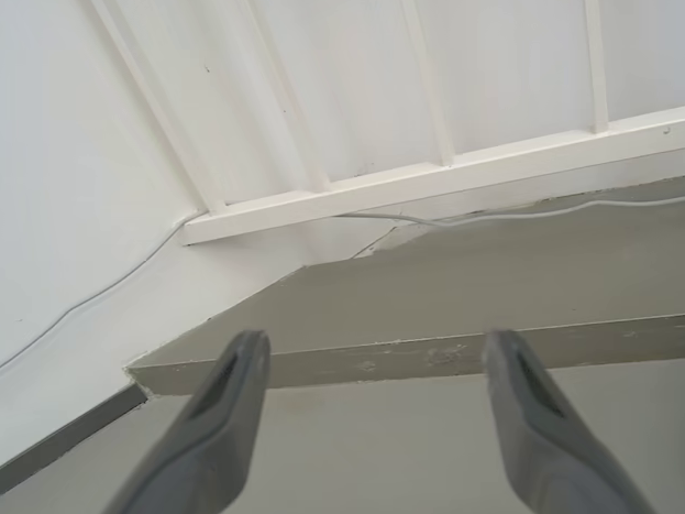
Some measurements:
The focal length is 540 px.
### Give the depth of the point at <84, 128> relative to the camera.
31.4 in

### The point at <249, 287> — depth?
39.5 in

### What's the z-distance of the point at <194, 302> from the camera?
37.9 in

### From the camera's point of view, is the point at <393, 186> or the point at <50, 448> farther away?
the point at <50, 448>

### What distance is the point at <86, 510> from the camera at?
30.9 in

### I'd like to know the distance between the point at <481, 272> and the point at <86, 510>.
27.5 in

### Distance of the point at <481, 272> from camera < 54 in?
yep

